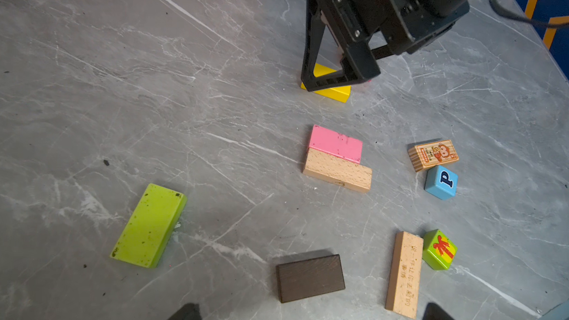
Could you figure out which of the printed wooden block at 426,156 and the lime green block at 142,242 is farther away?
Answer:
The printed wooden block.
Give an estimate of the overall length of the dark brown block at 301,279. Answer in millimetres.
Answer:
Roughly 59 mm.
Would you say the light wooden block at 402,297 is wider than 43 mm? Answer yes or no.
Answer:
No.
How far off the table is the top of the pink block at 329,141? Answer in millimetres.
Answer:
Roughly 15 mm.
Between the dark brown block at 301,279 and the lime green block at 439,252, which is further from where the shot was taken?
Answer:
The lime green block.
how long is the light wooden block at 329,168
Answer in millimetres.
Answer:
Roughly 75 mm.
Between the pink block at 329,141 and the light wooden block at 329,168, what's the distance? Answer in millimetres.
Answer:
Roughly 30 mm.
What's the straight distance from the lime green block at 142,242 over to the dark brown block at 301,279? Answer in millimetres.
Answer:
Roughly 132 mm.
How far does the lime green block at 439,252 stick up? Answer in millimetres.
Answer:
Roughly 20 mm.
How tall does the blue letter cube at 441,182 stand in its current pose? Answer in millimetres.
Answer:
Roughly 19 mm.
